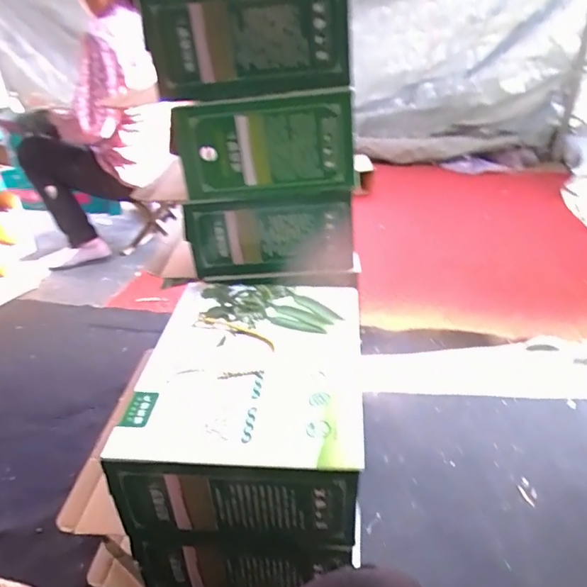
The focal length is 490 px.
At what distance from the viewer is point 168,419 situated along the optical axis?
555mm

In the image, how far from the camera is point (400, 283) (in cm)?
178.8

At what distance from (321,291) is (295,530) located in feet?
1.210

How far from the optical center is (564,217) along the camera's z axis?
219.0cm

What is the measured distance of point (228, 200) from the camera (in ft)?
2.572

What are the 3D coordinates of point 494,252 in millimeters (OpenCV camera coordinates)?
(930, -192, 2251)

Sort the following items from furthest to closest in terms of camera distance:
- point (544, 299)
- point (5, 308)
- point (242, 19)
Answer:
point (544, 299)
point (5, 308)
point (242, 19)

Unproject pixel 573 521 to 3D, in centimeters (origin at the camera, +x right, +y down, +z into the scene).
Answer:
(50.7, 41.3, 88.2)

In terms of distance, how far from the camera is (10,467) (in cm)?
103.2

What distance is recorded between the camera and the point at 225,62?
2.870 feet

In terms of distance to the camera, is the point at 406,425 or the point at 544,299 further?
the point at 544,299

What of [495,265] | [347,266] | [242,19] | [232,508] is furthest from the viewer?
[495,265]

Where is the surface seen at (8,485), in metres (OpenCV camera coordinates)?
(-0.592, 0.401, 1.012)

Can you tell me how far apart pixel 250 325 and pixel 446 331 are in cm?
82.3

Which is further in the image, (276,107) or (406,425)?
(406,425)

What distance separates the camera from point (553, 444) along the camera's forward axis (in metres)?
1.035

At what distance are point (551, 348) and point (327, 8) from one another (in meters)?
1.048

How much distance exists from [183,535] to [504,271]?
1.890 meters

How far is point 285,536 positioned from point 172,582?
7.47 inches

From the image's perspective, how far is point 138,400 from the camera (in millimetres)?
580

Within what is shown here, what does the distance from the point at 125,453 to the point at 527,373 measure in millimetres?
1045

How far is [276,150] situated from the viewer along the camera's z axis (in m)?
0.769
